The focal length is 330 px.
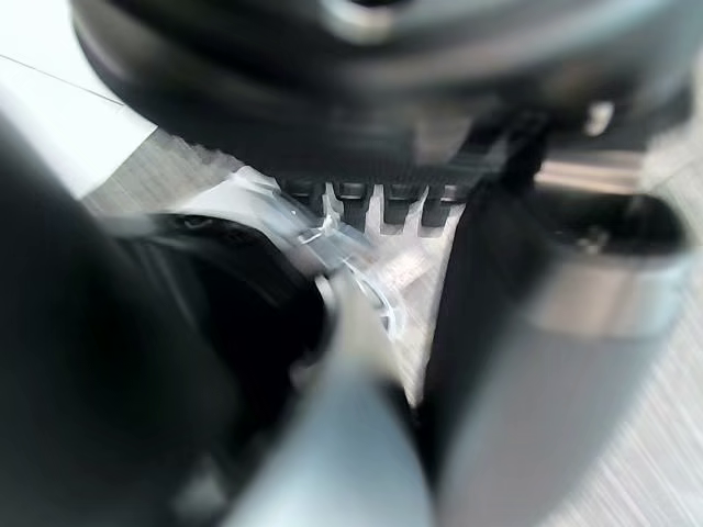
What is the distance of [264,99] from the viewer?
0.149ft

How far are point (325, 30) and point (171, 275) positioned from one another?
61mm

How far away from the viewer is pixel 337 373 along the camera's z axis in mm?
63

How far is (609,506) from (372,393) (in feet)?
2.959

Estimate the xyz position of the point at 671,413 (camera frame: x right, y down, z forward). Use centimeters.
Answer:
(60.2, 26.6, 65.0)

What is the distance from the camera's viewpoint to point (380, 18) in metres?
0.042

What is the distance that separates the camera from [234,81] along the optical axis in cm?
4.4

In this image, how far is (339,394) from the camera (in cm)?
5.9

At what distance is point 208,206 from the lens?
0.155 m

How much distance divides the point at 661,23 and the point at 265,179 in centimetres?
16.0

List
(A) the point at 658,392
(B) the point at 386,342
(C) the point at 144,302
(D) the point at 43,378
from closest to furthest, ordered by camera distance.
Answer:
1. (D) the point at 43,378
2. (C) the point at 144,302
3. (B) the point at 386,342
4. (A) the point at 658,392

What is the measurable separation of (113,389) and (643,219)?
0.237 ft

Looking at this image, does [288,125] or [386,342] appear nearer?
[288,125]

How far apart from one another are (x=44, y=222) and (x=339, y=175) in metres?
0.045

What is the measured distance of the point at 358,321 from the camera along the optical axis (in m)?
0.084

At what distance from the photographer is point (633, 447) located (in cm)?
66.0

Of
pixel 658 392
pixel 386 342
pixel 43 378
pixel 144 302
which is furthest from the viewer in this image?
pixel 658 392

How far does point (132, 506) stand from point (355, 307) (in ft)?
0.189

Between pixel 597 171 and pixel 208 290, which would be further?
pixel 208 290

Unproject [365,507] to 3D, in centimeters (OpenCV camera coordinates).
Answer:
(0.0, 3.6, 5.2)

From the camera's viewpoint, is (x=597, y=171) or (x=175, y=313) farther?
(x=175, y=313)

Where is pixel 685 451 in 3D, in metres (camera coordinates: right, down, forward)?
(0.638, 0.347, 0.652)

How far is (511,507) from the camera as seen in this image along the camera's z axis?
0.191 feet
